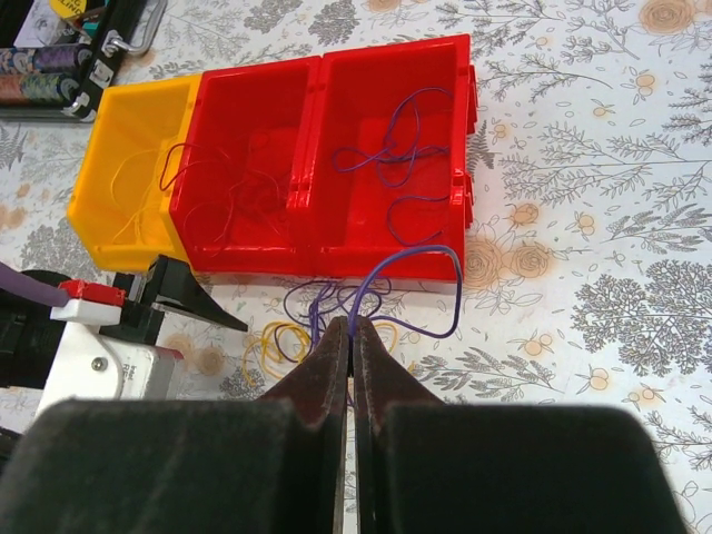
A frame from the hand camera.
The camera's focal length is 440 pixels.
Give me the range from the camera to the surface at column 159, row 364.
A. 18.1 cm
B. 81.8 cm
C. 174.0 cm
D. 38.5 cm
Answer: A
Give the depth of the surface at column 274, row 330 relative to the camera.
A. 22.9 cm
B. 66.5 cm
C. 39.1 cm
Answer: C
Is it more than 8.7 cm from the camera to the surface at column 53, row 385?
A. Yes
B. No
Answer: A
